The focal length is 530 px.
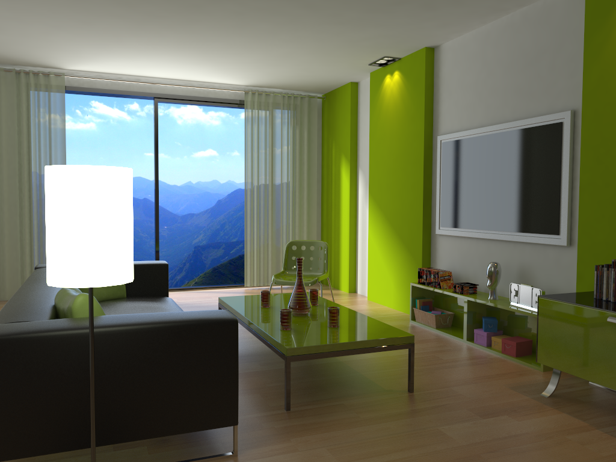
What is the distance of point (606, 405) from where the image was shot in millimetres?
3006

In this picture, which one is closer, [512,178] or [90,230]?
[90,230]

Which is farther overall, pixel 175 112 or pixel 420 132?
pixel 175 112

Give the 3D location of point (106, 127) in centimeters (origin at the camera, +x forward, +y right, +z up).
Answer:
(1214, -459, 236)

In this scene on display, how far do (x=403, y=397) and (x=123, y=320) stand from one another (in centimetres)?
170

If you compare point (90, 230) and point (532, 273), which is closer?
point (90, 230)

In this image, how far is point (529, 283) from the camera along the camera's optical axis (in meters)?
4.08

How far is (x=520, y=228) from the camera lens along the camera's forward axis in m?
4.11

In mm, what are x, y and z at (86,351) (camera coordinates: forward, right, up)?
(2096, -871, -471)

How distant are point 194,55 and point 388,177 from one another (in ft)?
7.87

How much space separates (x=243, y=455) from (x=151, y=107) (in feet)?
37.3

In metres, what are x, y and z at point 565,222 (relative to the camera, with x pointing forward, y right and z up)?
(3.71, 1.79, 0.06)

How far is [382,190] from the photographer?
5918 mm

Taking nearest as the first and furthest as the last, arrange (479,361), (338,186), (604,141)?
(604,141)
(479,361)
(338,186)

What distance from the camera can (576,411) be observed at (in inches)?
114

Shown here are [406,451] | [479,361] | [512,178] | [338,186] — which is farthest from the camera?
[338,186]

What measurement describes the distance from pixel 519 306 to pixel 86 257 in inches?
126

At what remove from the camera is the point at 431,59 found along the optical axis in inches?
203

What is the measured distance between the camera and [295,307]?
145 inches

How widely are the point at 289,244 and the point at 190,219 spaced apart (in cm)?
798

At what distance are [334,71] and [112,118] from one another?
7.76 m

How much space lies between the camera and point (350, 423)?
2731mm

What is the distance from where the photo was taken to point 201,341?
2265 millimetres
